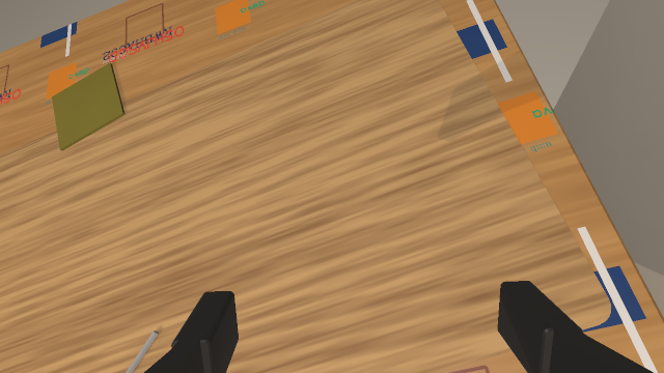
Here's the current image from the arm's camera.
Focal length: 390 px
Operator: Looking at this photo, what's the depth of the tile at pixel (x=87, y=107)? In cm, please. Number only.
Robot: 31.4
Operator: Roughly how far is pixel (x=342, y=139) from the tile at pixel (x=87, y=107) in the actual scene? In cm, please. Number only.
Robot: 21.9
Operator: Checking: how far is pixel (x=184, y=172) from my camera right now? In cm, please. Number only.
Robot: 27.0
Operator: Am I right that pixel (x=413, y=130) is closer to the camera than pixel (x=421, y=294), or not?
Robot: No
